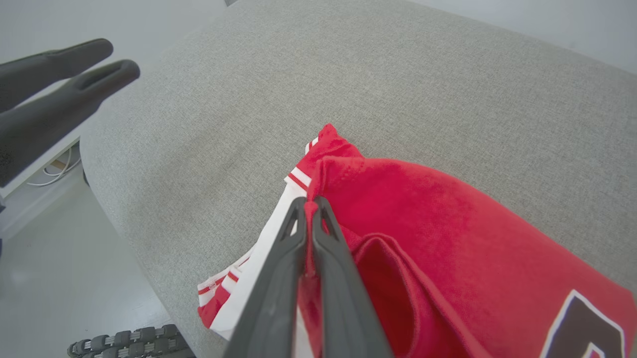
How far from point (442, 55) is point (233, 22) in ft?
1.027

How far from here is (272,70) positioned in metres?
0.289

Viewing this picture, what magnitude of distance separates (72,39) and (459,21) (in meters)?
0.913

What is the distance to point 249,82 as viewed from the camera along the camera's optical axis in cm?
28.7

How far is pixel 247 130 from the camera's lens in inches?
9.94

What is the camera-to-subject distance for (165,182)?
255 millimetres

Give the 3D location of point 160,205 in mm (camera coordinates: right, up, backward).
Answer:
(-161, -28, -248)

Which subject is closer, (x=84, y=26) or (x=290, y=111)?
(x=290, y=111)

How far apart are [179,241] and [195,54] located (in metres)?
0.279

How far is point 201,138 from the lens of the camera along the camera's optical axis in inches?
10.38

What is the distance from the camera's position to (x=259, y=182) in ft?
0.732

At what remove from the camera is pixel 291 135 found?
237mm

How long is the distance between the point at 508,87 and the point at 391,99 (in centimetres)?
11.0

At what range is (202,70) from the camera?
1.066ft

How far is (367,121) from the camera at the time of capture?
0.746 ft

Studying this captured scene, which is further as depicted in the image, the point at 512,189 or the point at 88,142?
the point at 88,142

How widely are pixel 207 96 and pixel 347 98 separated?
0.170 m

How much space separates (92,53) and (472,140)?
0.909 feet

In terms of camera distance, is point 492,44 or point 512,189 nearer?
point 512,189

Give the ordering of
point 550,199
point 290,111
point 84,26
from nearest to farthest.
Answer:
1. point 550,199
2. point 290,111
3. point 84,26

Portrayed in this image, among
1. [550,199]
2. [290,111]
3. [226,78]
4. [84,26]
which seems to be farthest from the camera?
[84,26]

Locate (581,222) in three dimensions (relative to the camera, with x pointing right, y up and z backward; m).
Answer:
(0.182, -0.031, -0.160)

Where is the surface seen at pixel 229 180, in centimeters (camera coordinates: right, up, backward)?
(-8.4, -0.3, -23.2)
